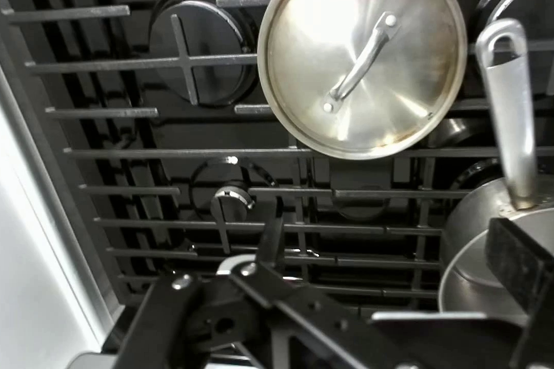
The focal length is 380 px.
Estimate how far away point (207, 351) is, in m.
0.112
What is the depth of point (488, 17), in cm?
35.6
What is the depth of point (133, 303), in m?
0.578
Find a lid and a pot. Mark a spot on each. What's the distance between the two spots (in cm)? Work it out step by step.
Lid: pixel (395, 97), depth ≈ 37.0 cm
Pot: pixel (476, 214), depth ≈ 34.2 cm
Offset across the image ≈ 13.3 cm
Depth offset = 37.0 - 34.2 = 2.8 cm
Distance = √(offset across the image² + depth offset²) = √(13.3² + 2.8²) = 13.6 cm
